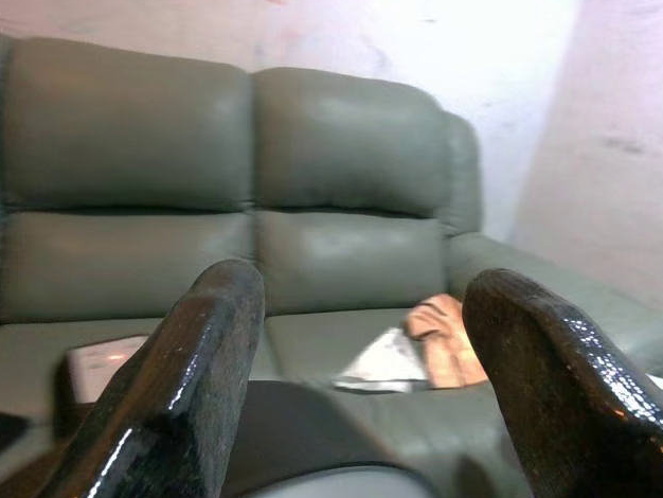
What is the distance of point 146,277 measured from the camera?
0.884 meters

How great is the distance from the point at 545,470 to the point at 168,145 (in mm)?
936

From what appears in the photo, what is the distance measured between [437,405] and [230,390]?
770 mm

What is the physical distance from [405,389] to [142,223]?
25.23 inches

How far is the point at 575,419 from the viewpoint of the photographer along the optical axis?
0.062 meters

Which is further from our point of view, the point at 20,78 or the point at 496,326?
the point at 20,78

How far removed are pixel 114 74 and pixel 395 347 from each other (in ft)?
2.654

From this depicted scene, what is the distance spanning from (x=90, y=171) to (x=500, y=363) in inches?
37.66

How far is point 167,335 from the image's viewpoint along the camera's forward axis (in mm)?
67

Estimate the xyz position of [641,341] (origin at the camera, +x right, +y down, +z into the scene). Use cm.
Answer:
(59.9, 17.9, 81.7)

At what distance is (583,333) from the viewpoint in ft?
0.218

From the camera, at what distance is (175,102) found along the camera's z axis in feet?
2.944

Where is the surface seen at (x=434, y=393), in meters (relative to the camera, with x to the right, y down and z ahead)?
(0.196, 0.273, 0.807)

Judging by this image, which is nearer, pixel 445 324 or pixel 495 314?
pixel 495 314

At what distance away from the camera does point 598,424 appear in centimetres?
5.8

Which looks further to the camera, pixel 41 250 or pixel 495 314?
pixel 41 250

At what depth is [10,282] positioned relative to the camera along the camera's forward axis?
32.94 inches

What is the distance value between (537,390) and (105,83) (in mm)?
1005

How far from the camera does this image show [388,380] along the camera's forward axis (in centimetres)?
82.2

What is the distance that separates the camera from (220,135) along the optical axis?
3.036 ft

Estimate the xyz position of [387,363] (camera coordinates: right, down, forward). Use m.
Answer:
(0.111, 0.229, 0.853)
